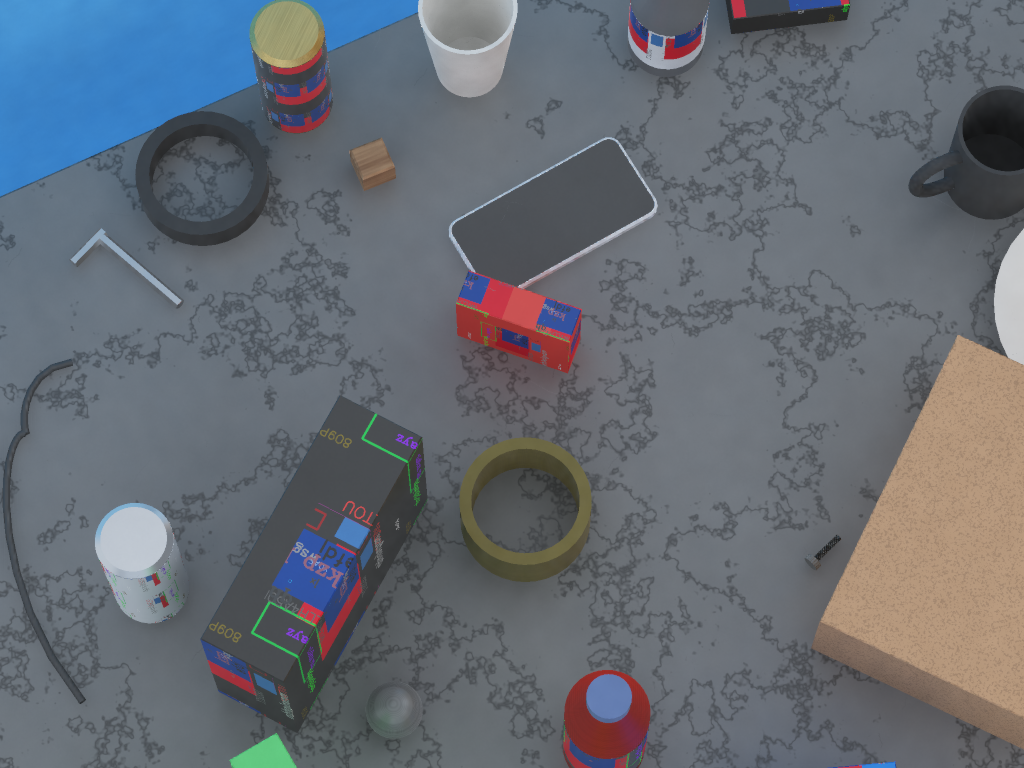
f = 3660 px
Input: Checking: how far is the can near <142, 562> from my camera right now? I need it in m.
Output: 2.46
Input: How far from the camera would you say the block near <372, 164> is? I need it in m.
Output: 2.66
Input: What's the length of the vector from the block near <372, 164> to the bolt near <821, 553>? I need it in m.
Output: 0.43
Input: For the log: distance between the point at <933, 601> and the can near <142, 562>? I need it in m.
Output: 0.54
